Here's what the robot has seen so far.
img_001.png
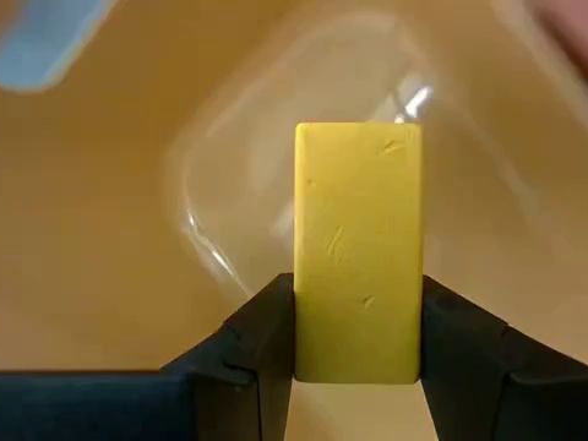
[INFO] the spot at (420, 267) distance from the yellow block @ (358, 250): 14mm
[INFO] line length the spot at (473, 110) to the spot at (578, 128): 42mm
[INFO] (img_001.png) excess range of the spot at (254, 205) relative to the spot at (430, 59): 35mm
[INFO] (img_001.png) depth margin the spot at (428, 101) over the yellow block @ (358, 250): 83mm
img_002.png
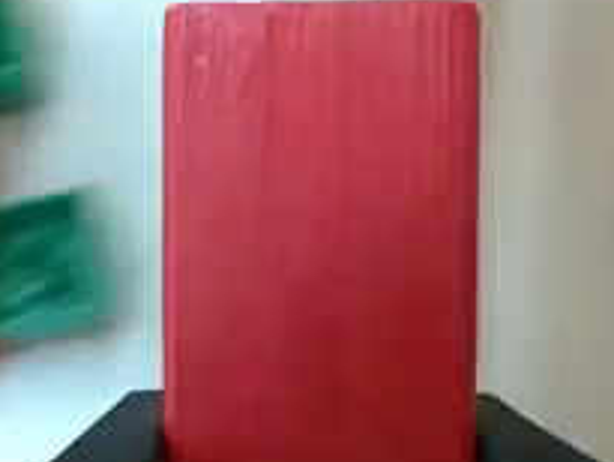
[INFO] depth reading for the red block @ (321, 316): 86mm
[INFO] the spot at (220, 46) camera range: 87mm
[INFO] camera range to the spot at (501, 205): 272mm
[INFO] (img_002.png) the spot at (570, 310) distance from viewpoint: 266mm
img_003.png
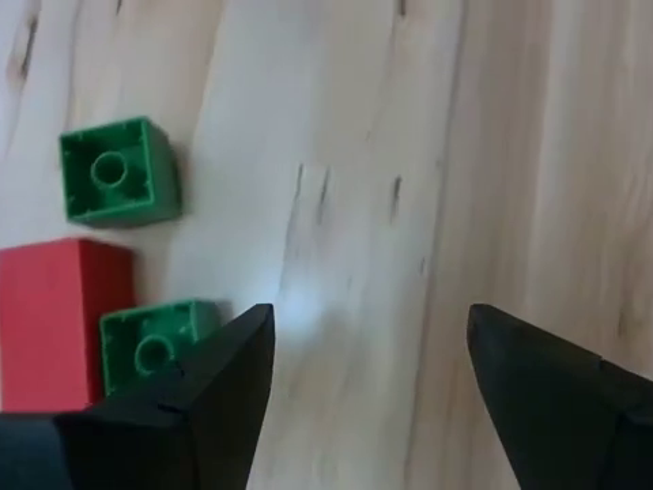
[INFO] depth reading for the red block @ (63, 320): 137mm
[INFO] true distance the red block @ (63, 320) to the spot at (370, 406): 104mm
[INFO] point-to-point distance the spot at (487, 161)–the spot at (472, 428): 96mm
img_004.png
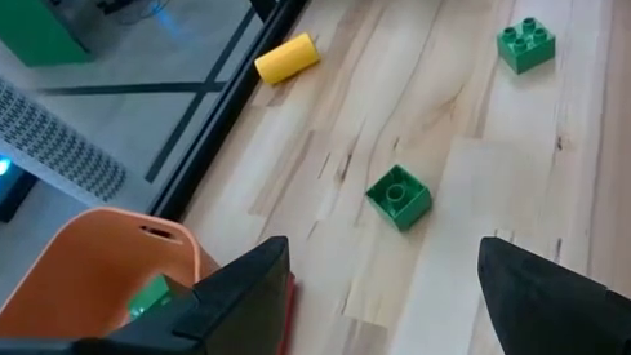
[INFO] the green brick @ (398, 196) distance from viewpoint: 287mm
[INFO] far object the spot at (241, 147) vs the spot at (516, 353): The spot at (241, 147)
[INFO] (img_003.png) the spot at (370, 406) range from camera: 154mm
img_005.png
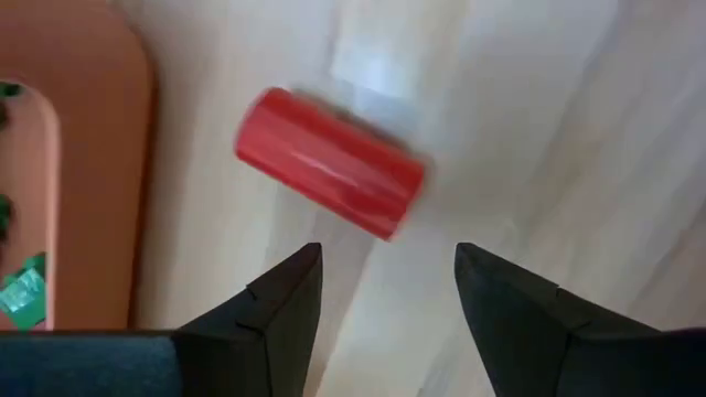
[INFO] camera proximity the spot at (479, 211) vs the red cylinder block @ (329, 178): The red cylinder block @ (329, 178)
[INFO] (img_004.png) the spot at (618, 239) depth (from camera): 222mm
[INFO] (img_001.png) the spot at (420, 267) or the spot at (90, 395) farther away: The spot at (420, 267)
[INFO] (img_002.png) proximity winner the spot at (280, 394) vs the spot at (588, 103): The spot at (280, 394)
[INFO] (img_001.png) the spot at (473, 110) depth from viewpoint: 164mm
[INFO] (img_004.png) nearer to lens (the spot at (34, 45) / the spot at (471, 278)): The spot at (471, 278)
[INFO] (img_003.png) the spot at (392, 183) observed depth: 165mm
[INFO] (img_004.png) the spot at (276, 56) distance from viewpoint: 424mm
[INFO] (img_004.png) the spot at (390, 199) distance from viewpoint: 278mm
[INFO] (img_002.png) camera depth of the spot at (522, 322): 263mm
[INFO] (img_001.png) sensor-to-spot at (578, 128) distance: 153mm
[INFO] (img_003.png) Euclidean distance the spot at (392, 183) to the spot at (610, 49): 98mm
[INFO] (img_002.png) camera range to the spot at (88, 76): 272mm
